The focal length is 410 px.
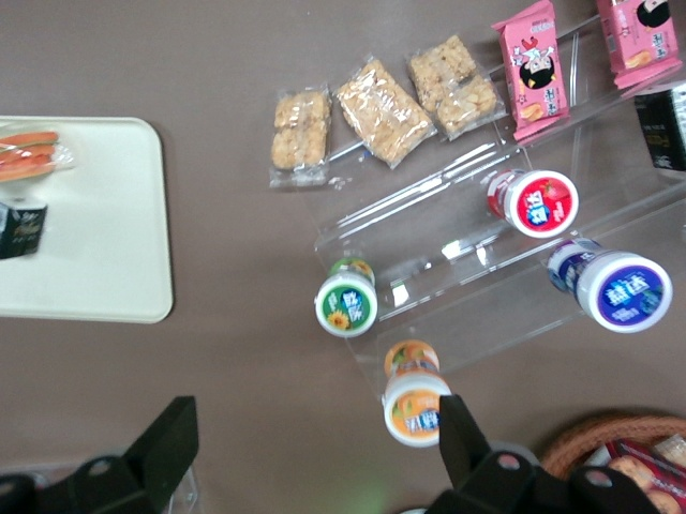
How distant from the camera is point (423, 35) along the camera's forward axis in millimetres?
469

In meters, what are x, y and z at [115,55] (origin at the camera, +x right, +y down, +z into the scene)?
(-0.284, -0.248, 0.499)

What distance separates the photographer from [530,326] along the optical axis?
53.2cm

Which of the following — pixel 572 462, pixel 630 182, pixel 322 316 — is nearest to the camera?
pixel 322 316

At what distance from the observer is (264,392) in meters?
0.583

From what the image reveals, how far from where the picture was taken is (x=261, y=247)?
1.767 feet

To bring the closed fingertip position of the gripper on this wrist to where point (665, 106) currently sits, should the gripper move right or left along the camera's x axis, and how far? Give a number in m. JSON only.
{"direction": "right", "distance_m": 0.276}

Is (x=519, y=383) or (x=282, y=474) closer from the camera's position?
(x=519, y=383)

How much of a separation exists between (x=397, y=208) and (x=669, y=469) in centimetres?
44.1

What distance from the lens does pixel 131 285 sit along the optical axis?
22.06 inches

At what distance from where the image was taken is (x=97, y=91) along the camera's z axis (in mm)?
510

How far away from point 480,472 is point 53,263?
25.29 inches

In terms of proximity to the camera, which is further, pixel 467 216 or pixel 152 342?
pixel 152 342

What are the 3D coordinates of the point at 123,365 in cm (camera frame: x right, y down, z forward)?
(-32.3, 15.6, 59.1)

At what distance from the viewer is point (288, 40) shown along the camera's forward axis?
48.1 centimetres

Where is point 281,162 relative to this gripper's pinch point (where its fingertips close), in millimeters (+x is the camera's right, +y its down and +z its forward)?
(-66, -162, 315)

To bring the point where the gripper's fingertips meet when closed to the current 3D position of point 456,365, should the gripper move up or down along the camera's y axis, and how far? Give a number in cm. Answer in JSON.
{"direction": "down", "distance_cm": 9.1}

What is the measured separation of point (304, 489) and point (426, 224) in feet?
1.423

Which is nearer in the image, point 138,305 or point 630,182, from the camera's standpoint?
point 630,182

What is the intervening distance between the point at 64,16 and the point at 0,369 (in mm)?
503

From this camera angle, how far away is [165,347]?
0.580 meters

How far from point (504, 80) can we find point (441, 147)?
9.8 cm

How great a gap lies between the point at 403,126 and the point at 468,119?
0.068 meters

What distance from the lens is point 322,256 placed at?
535mm

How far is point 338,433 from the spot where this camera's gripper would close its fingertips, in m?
0.476

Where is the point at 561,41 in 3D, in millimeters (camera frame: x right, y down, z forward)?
(239, -243, 458)

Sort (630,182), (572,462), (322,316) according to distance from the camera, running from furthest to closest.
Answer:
(572,462), (630,182), (322,316)
